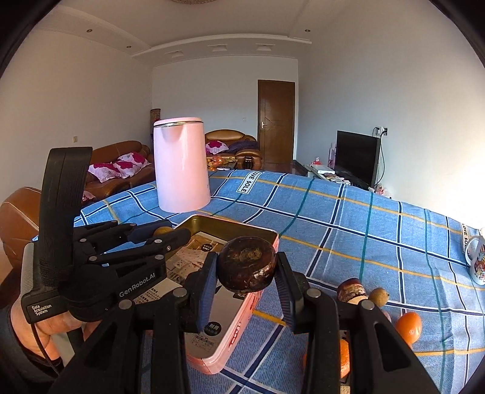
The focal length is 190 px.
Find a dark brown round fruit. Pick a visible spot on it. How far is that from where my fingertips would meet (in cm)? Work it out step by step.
Where the fingertips would meet: pixel (246, 260), depth: about 12.9 cm
Dark brown round fruit: pixel (246, 267), depth: about 10.2 cm
Ahead = object depth - fingertip depth = 10.2 - 12.9 = -2.7 cm
Right of the fingertips: about 0.0 cm
Down from the fingertips: about -0.4 cm
Distance = sqrt(ahead^2 + right^2 + down^2) = sqrt((-2.7)^2 + 0.0^2 + (-0.4)^2) = 2.7 cm
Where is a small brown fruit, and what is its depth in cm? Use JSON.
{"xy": [379, 295], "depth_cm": 16.6}
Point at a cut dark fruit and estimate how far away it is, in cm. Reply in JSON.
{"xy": [350, 289], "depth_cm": 17.5}
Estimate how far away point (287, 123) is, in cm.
404.8
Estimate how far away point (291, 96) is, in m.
3.751
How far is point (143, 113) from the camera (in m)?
3.423
